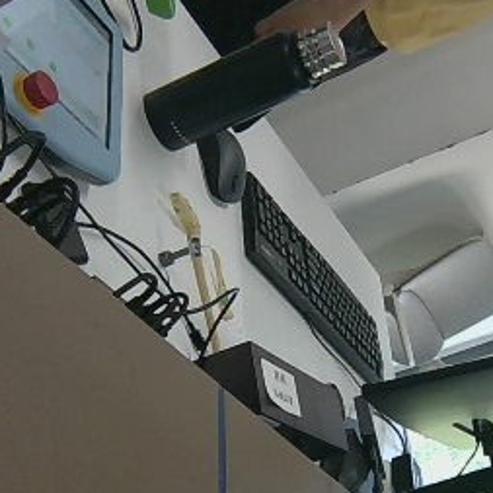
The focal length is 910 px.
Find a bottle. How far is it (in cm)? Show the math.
Location: (232, 90)
Edges: (152, 129), (338, 39)
Span in the image = sqrt((338 - 152)^2 + (129 - 39)^2) = 207 px
Actual span: about 22.9 cm
Distance from the camera = focal length * actual span / span in the image = 910 * 22.9 / 207 = 100.7 cm
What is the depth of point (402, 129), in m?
2.27
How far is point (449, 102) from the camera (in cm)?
223.6
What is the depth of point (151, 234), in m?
0.94
